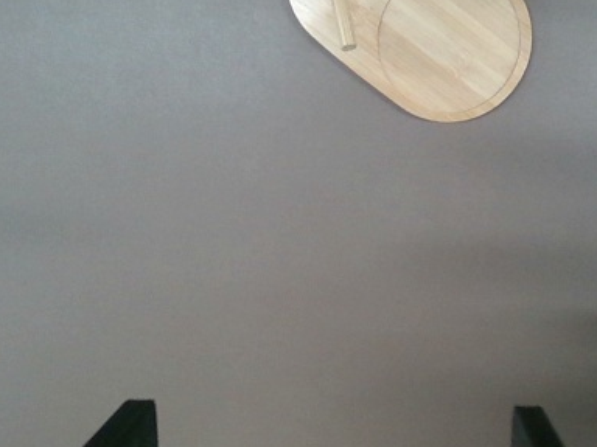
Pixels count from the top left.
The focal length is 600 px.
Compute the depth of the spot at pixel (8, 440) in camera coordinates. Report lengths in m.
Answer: roughly 0.631 m
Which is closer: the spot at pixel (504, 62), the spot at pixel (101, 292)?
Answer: the spot at pixel (504, 62)
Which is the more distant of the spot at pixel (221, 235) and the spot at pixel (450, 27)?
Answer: the spot at pixel (221, 235)
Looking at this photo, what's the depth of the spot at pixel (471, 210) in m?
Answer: roughly 0.528 m
